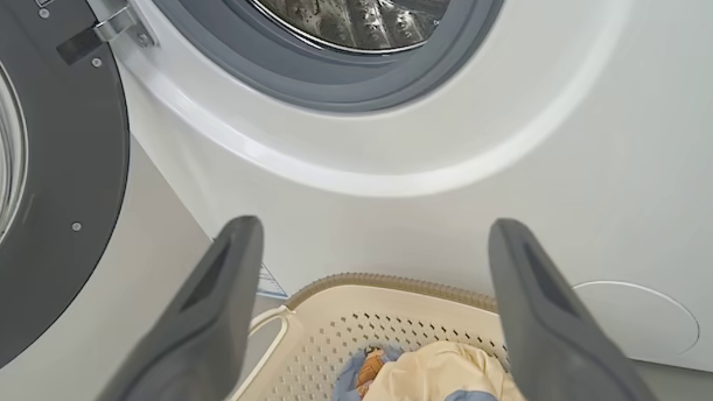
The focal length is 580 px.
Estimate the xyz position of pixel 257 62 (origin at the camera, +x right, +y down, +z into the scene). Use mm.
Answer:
(-89, -123, 506)

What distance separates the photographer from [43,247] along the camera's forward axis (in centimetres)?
50.6

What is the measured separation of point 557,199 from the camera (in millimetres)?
426

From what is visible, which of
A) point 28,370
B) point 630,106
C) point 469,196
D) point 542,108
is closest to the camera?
point 630,106

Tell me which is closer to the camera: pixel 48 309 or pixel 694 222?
pixel 694 222

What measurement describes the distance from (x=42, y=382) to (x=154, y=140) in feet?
1.650

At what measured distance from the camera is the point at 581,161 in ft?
1.288

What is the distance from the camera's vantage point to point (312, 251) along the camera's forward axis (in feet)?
2.090

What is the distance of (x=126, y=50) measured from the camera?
545 mm

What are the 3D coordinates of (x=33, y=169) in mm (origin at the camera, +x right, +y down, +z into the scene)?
(-275, -26, 484)

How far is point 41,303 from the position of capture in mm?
518

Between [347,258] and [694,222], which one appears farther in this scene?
[347,258]

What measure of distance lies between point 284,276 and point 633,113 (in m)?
0.466

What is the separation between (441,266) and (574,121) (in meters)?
0.218

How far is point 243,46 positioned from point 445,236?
24.9cm

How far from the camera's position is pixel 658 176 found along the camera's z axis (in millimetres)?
374

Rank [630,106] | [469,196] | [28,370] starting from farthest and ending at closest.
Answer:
1. [28,370]
2. [469,196]
3. [630,106]

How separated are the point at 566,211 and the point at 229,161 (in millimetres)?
331

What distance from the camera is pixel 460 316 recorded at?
516mm

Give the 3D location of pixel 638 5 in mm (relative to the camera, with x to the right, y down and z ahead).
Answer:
(152, -106, 305)

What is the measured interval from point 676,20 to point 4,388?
1005 millimetres

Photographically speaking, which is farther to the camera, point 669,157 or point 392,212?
point 392,212

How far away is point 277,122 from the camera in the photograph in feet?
1.772
